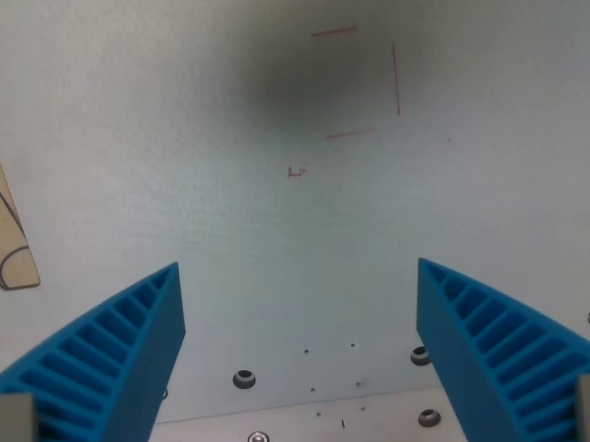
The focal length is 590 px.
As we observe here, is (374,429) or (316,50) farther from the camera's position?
(374,429)

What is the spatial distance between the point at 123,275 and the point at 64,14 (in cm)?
13.8

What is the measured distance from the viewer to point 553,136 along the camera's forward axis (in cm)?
30.8

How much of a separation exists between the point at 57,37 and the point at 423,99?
0.177 metres

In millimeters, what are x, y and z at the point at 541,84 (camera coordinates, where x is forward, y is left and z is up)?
(296, -121, 67)

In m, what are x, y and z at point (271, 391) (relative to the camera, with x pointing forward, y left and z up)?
(0.369, 0.015, -0.106)

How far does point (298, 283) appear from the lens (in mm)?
339

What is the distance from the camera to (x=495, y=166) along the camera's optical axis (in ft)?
1.029

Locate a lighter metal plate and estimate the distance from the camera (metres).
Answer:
(291, 433), 0.380 metres

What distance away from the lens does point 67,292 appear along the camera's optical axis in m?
0.337

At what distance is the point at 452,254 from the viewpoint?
0.334 m

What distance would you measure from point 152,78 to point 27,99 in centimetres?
6.2

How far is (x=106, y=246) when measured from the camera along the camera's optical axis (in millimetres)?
326

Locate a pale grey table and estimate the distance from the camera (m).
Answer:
(222, 236), 0.326 m

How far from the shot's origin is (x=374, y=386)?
37.0 centimetres

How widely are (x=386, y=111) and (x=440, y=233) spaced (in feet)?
0.251

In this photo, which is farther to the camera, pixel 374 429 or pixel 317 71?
pixel 374 429

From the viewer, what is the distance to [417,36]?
286mm
